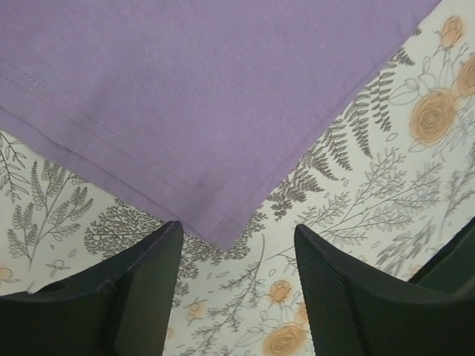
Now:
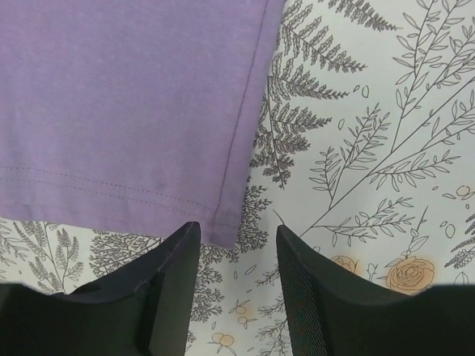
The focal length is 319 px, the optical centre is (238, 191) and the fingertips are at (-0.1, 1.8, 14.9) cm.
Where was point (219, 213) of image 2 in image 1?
[231, 223]
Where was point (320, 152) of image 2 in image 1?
[308, 207]
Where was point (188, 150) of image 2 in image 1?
[236, 170]
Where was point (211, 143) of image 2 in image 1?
[254, 172]
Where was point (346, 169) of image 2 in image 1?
[316, 223]
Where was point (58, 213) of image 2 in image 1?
[94, 170]
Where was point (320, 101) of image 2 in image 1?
[323, 177]
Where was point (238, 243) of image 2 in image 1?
[227, 250]
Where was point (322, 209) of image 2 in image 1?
[290, 244]
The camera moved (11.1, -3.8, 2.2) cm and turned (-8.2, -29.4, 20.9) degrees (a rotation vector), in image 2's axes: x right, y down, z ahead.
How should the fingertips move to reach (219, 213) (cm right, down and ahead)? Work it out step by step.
Match in image 1: (231, 223)
Lens distortion: small
Corrected for the turn = (231, 223) rotated by (8.2, 29.4, -20.9) degrees = (410, 146)
Parallax in x = 410 − 219 = 191 px
Pixels from centre = 410 − 238 = 172 px
Depth = (focal length × move right − pixels from centre × move ahead) ÷ parallax = (319 × 11.1 − 172 × 2.2) ÷ 191 = (3540.9 − 378.4) ÷ 191 = 3162.5 ÷ 191 = 16.6 cm
Right of the camera = (x − centre x) × depth ÷ focal length = (219 − 238) × 16.6 ÷ 319 = -1.0 cm
Down from the camera = (y − centre y) × depth ÷ focal length = (213 − 191) × 16.6 ÷ 319 = 1.1 cm
From the fingertips = (right, down, depth) − fingertips = (-1.0, 1.1, 16.6) − (-0.1, 1.8, 14.9) = (-0.9, -0.7, 1.7) cm
Would closing now pinch that exact spot? maybe
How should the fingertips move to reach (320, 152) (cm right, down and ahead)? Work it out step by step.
Match in image 1: (308, 207)
Lens distortion: small
Corrected for the turn = (308, 207) rotated by (8.2, 29.4, -20.9) degrees = (512, 88)
Parallax in x = 512 − 320 = 192 px
Pixels from centre = 512 − 238 = 274 px
Depth = (focal length × move right − pixels from centre × move ahead) ÷ parallax = (319 × 11.1 − 274 × 2.2) ÷ 192 = (3540.9 − 602.8) ÷ 192 = 2938.1 ÷ 192 = 15.3 cm
Right of the camera = (x − centre x) × depth ÷ focal length = (320 − 238) × 15.3 ÷ 319 = 3.9 cm
Down from the camera = (y − centre y) × depth ÷ focal length = (152 − 191) × 15.3 ÷ 319 = -1.9 cm
From the fingertips = (right, down, depth) − fingertips = (3.9, -1.9, 15.3) − (-0.1, 1.8, 14.9) = (4.0, -3.7, 0.4) cm
Would closing now pinch that exact spot? no
